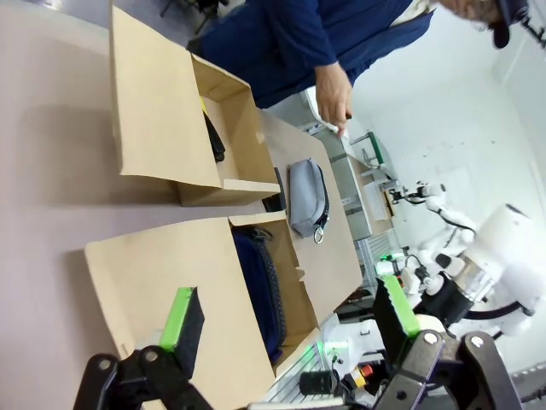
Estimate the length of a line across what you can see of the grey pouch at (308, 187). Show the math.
True size ≈ 20.9 cm
Endpoints: (308, 159), (310, 236)
Apparent size = √((310 - 308)² + (236 - 159)²) = 77 px
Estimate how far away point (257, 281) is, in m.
0.46
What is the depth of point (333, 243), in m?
1.00
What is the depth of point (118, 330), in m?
0.26
